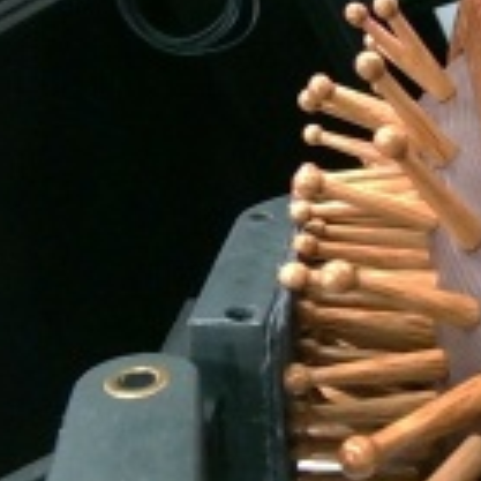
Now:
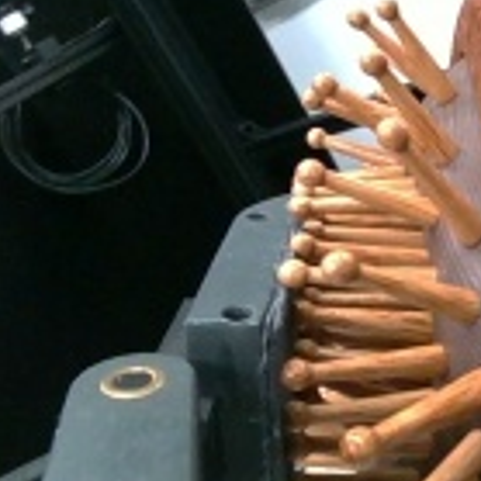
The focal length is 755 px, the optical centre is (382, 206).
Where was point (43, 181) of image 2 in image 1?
[155, 42]
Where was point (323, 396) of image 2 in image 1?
moved
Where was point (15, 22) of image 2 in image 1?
out of view
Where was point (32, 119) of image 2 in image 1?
out of view
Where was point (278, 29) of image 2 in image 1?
out of view
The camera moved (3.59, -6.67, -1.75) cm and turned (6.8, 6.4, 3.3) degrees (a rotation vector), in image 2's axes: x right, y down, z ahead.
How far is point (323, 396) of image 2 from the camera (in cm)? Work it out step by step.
In image 1: it moved, so can't triangulate
Depth ≈ 8.8 cm
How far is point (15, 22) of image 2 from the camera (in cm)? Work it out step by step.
In image 1: out of view, so can't triangulate
Depth ≈ 130.7 cm
